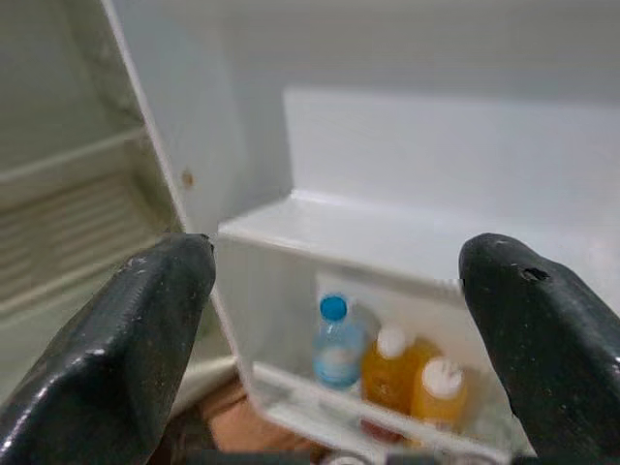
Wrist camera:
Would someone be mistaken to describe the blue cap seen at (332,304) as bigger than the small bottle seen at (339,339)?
Yes.
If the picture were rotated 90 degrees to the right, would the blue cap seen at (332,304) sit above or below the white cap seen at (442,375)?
Above.
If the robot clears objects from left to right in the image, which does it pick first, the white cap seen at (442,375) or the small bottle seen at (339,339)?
The small bottle.
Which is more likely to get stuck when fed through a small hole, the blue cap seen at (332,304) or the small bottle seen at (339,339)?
The small bottle.
